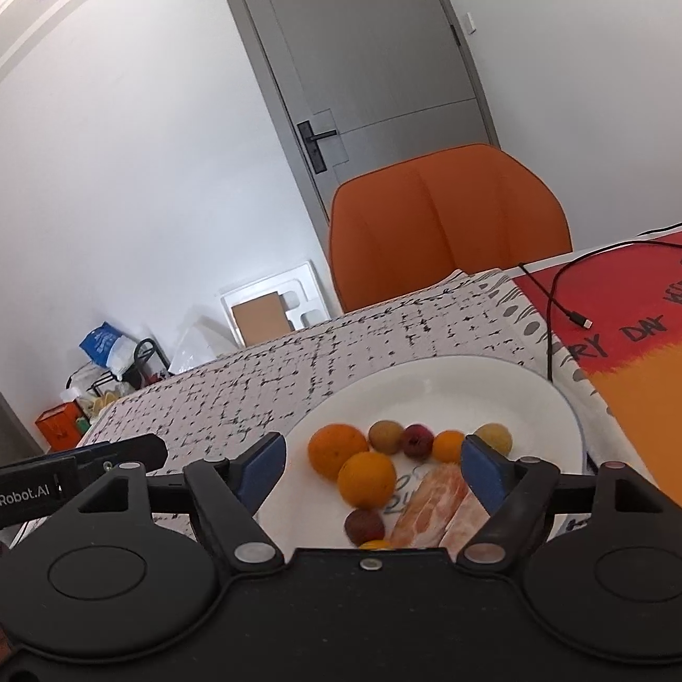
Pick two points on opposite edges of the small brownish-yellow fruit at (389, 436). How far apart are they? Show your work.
Physical size ≈ 2.3 cm
Opposite edges: (368, 433), (401, 439)
Apparent size = √((401 - 368)² + (439 - 433)²) = 34 px
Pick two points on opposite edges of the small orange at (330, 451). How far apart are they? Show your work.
Physical size ≈ 4.2 cm
Opposite edges: (313, 468), (355, 427)
Apparent size = √((355 - 313)² + (468 - 427)²) = 59 px
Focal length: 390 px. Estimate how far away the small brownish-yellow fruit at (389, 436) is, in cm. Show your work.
Depth = focal length · physical size / apparent size = 390 · 2.3 / 34 = 26.4 cm
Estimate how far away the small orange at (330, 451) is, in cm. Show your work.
Depth = focal length · physical size / apparent size = 390 · 4.2 / 59 = 27.8 cm
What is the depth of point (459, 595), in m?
0.05
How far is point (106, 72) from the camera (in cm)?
117.2
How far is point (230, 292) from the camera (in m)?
1.75
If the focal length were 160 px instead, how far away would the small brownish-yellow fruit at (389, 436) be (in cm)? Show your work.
Depth = focal length · physical size / apparent size = 160 · 2.3 / 34 = 10.8 cm
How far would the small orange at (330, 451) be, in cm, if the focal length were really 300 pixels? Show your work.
Depth = focal length · physical size / apparent size = 300 · 4.2 / 59 = 21.4 cm
